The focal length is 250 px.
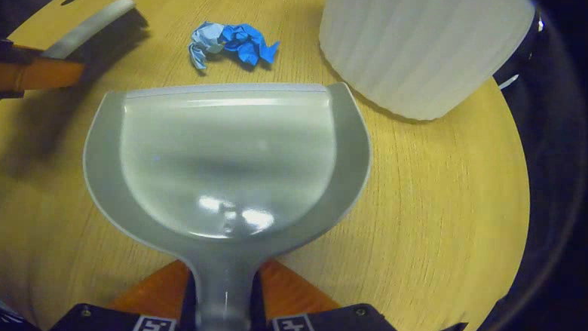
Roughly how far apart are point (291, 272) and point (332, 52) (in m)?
0.224

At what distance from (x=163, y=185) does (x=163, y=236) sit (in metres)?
0.046

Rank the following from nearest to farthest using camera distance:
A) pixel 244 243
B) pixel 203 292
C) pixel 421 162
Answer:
pixel 203 292 < pixel 244 243 < pixel 421 162

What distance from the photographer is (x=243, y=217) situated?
16.4 centimetres

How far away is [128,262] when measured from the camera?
135mm

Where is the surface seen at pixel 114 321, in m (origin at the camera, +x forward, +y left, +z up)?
(0.053, 0.060, -0.070)

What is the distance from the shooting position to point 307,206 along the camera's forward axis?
174 millimetres

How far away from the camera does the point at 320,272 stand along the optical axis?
0.165m

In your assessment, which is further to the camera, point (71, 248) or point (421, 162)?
point (421, 162)

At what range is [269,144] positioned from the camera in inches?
7.20

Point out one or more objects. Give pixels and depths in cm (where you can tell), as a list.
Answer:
- crumpled blue paper (231, 42): 20.2 cm
- desk (442, 193)
- dustpan (226, 159): 17.5 cm
- white bin (419, 19)

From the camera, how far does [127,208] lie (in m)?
0.133

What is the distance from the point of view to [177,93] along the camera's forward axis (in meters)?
0.175

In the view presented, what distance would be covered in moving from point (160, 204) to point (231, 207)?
5.3cm

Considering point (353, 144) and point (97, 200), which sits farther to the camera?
point (353, 144)

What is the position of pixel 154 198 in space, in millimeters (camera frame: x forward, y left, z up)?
(154, 101, -29)

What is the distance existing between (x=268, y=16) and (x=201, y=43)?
0.448 ft

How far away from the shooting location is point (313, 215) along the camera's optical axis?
0.540ft
